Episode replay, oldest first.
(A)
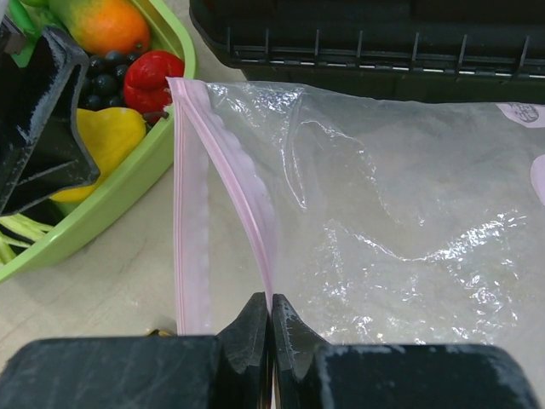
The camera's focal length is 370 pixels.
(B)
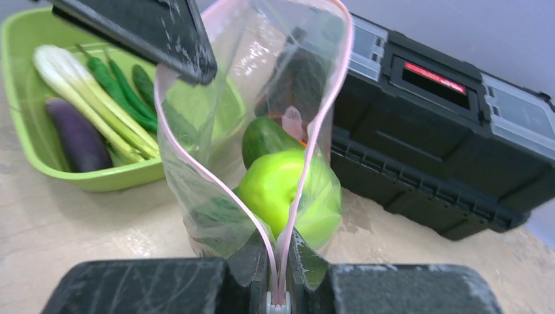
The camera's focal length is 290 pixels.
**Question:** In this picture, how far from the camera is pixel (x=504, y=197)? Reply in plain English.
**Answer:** Its depth is about 37.4 cm.

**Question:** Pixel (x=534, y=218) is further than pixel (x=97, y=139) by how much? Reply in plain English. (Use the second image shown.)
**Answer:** by 15.2 cm

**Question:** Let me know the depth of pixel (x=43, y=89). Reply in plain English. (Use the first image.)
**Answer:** I'd say 16.5 cm.

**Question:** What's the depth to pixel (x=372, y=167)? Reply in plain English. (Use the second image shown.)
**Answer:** I'd estimate 39.0 cm.

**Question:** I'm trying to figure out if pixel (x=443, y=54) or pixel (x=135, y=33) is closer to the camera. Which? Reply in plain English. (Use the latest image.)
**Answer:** Pixel (x=135, y=33).

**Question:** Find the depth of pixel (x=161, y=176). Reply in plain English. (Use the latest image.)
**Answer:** Close to 40.4 cm.

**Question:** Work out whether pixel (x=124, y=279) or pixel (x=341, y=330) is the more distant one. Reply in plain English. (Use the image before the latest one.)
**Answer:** I think pixel (x=124, y=279).

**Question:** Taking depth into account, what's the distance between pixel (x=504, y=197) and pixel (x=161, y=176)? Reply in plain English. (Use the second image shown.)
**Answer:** That's roughly 47.0 cm.

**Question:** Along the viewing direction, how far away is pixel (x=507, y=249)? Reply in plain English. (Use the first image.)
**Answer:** Approximately 27.5 cm.

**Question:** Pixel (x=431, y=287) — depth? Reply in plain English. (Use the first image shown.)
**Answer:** It's 27.5 cm away.

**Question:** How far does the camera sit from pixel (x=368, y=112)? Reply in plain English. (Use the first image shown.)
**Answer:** 30.6 cm, roughly.

